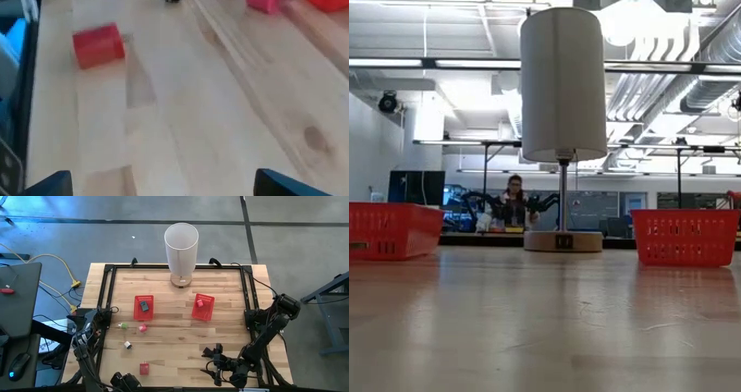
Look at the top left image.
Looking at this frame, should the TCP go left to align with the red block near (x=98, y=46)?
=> Yes.
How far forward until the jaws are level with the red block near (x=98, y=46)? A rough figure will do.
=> 29 centimeters along the approach axis.
